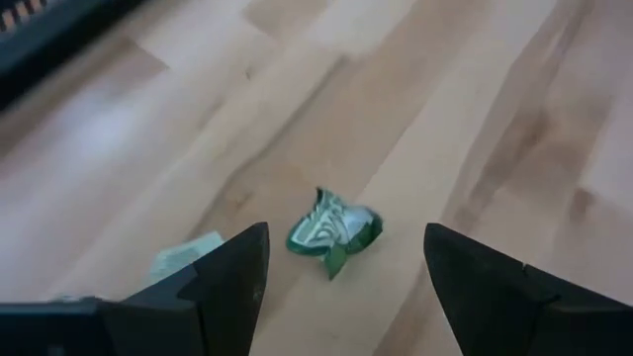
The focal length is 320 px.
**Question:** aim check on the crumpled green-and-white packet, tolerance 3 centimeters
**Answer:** yes

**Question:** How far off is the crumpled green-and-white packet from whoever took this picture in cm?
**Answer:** 14.1 centimeters

